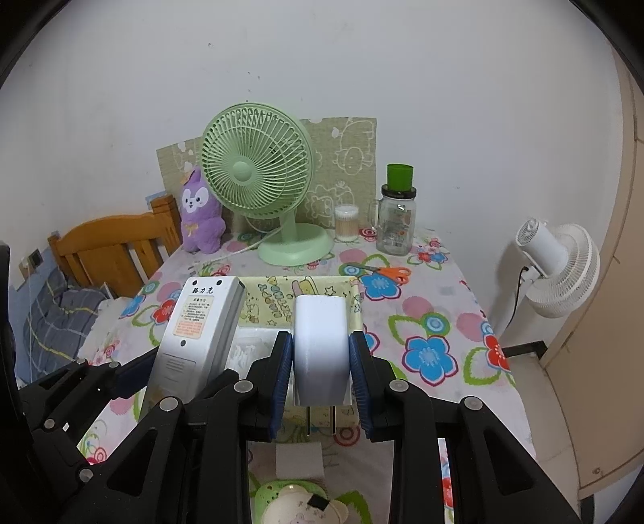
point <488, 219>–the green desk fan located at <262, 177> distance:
621 mm
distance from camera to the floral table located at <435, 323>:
349 mm
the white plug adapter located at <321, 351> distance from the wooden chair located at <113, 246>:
963 mm
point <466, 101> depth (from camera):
411 mm
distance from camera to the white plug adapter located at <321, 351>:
113 mm
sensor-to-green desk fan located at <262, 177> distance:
359 mm
